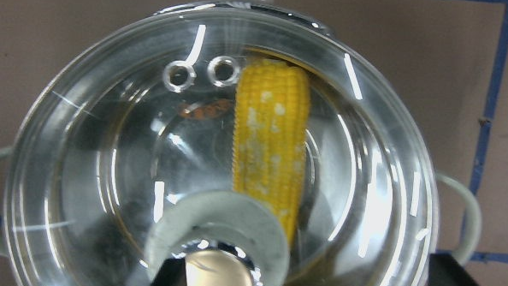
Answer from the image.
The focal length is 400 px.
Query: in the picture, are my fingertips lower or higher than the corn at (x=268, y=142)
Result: lower
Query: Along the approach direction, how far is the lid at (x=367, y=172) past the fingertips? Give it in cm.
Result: 12.7
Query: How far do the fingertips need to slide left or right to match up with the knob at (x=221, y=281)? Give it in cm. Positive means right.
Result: -3.4
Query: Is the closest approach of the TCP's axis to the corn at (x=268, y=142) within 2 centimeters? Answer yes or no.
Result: no
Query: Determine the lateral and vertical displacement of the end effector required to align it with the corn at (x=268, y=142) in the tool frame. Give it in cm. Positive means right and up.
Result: -1.6, 3.3
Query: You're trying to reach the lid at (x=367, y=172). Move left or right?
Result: right
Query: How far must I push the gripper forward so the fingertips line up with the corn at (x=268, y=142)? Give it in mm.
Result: 102
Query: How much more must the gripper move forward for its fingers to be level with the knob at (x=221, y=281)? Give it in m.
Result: 0.005
